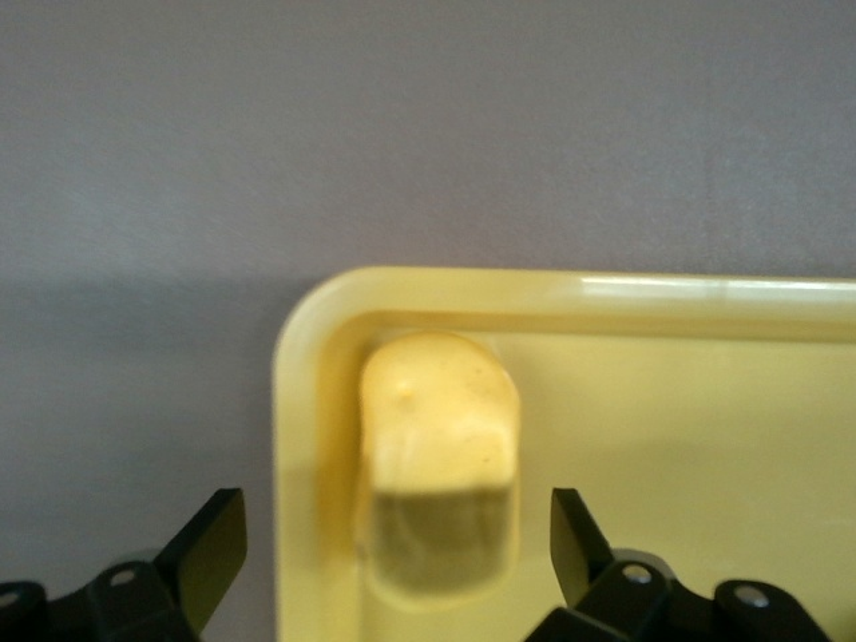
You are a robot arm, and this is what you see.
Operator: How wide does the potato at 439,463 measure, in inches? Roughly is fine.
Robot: Side to side, the width of the potato at 439,463 is about 2 in.
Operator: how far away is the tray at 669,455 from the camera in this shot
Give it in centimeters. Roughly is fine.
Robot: The camera is separated from the tray at 669,455 by 20 cm.
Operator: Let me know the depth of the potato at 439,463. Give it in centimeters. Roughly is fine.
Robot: The potato at 439,463 appears at a camera distance of 17 cm.
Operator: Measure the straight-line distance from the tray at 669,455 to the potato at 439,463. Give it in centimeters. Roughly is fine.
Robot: The vector from the tray at 669,455 to the potato at 439,463 has a length of 9 cm.
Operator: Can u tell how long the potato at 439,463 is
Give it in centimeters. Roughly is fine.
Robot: At full length, the potato at 439,463 measures close to 9 cm.
